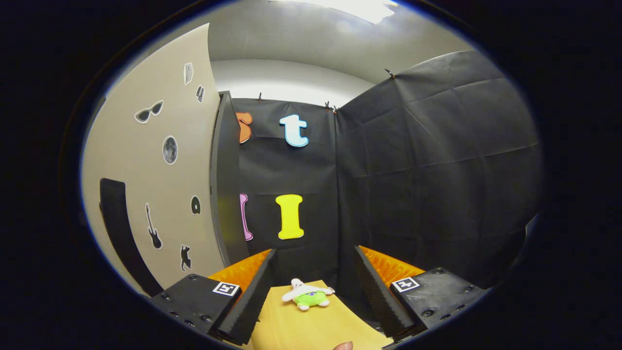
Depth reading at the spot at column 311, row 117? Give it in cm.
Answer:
114.1
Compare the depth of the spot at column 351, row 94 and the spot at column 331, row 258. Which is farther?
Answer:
spot at column 351, row 94
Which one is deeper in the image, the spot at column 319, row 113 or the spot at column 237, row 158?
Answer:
spot at column 319, row 113
